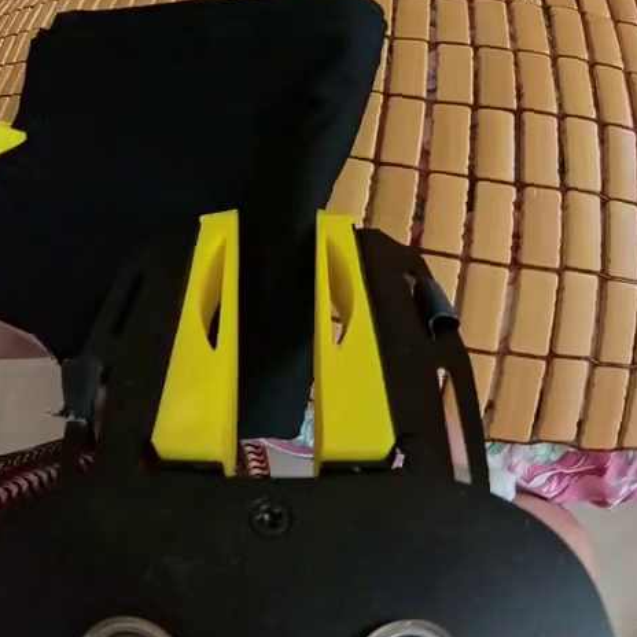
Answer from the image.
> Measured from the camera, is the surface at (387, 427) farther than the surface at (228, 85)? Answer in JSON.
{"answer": false}
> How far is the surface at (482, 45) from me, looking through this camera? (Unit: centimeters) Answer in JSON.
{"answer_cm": 14.9}
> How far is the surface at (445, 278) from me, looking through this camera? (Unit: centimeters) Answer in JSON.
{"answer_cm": 15.6}
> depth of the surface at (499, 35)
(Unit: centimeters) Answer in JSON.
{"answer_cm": 14.6}
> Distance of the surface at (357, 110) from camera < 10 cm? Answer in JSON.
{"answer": false}
